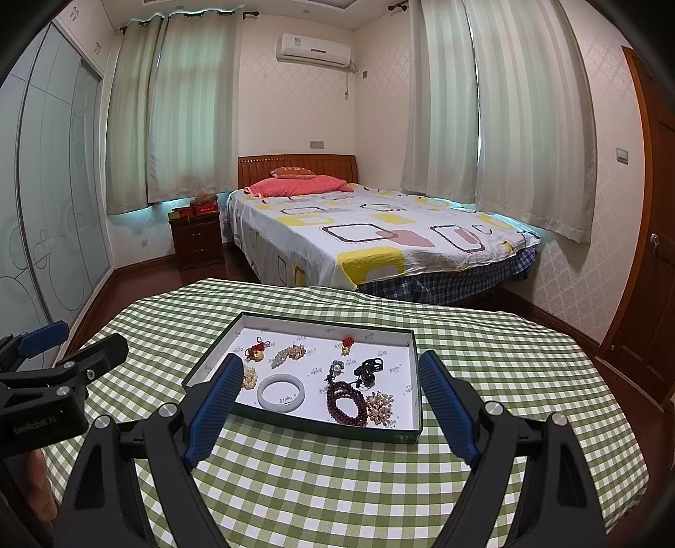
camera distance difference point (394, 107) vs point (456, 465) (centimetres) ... 179.0
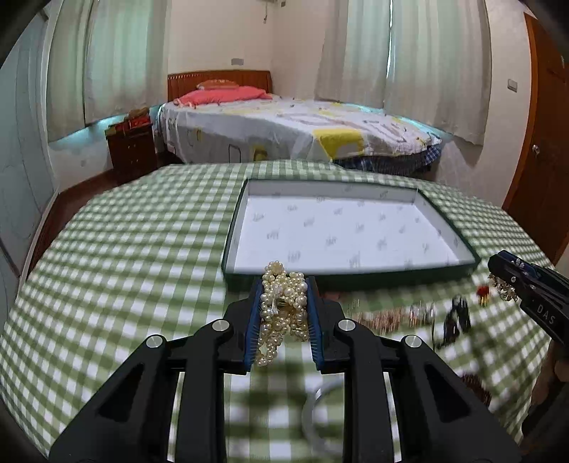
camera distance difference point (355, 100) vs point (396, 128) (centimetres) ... 56.1
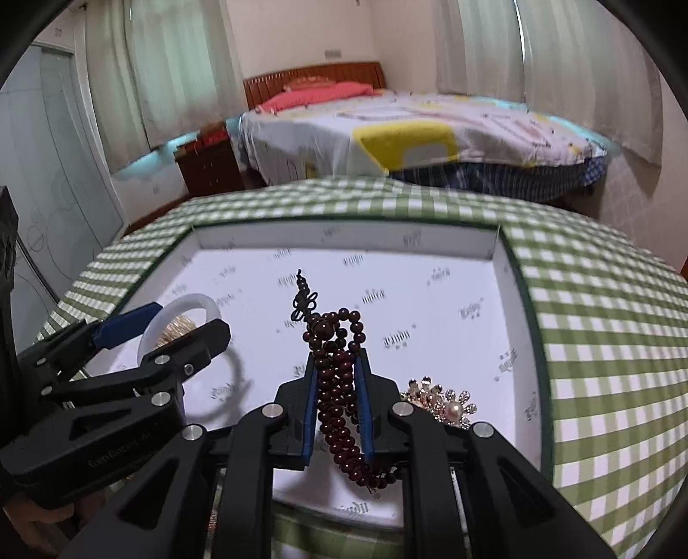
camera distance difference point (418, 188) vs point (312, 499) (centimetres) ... 27.7
